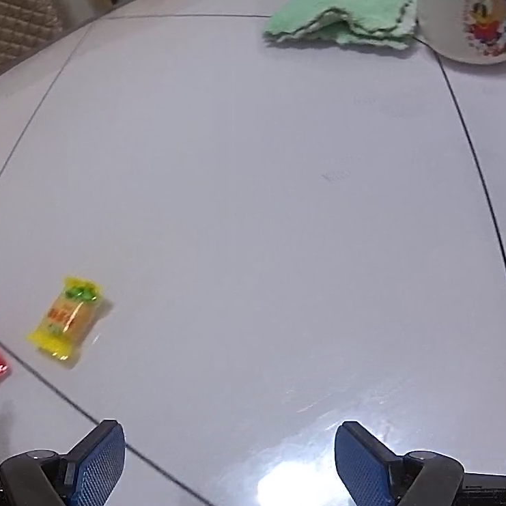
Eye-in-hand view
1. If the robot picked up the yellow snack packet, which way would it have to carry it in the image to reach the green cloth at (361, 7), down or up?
Up.
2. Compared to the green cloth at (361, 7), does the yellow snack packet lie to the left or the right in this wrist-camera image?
Left.
